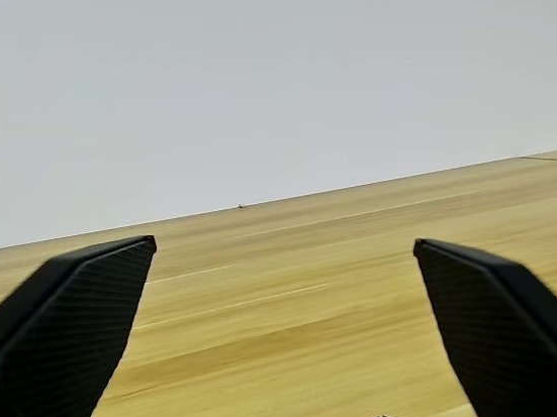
<question>Compared with point column 479, row 198, is point column 213, row 385 closer to the camera?</question>
<answer>yes</answer>
<question>Tell me whether point column 481, row 381 is closer to the camera than point column 89, row 84.</question>
<answer>yes</answer>
<question>Which one is less deep in the scene, point column 131, row 40 or point column 425, row 264?</question>
<answer>point column 425, row 264</answer>
<question>Looking at this photo, what's the depth of point column 152, row 24?</question>
<answer>64.1 centimeters</answer>
